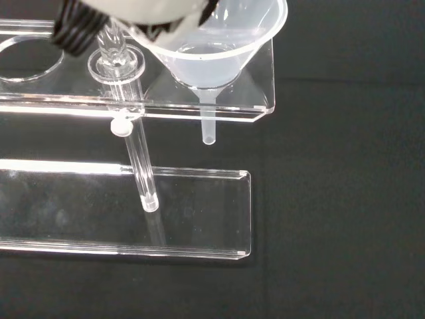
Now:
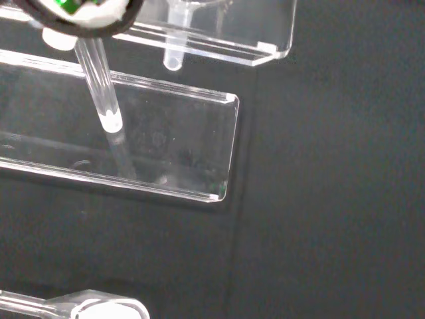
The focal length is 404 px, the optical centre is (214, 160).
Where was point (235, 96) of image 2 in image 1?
[246, 172]
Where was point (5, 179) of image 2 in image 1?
[67, 261]
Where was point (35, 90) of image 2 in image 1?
[87, 188]
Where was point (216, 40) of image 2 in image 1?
[227, 107]
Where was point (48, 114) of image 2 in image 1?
[99, 205]
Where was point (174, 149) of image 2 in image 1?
[203, 218]
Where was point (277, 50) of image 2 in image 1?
[267, 108]
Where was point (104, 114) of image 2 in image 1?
[145, 195]
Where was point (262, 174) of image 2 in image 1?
[279, 230]
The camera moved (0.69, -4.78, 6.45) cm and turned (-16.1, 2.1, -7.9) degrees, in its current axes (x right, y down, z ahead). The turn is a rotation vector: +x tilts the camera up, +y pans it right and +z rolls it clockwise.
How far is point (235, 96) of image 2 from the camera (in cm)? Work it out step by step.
Match in image 1: (246, 172)
Lens distortion: small
Without the rotation = (246, 172) rotated by (16.1, -2.1, 7.9) degrees = (238, 60)
Disparity in y = 60 - 96 = -36 px
Pixels from centre = 60 - 160 = -100 px
Depth = (focal length · move down - pixels from centre · move ahead) / disparity = (404 · (-4.78) - (-100) · 6.45) / (-36) = (-1931.12 - (-645)) / (-36) = -1286.12 / (-36) = 35.7 cm
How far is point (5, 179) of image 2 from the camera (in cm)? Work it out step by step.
Match in image 1: (67, 261)
Lens distortion: small
Without the rotation = (67, 261) rotated by (16.1, -2.1, 7.9) degrees = (49, 125)
Disparity in y = 125 - 179 = -54 px
Pixels from centre = 125 - 160 = -35 px
Depth = (focal length · move down - pixels from centre · move ahead) / disparity = (404 · (-4.78) - (-35) · 6.45) / (-54) = (-1931.12 - (-225.75)) / (-54) = -1705.37 / (-54) = 31.6 cm
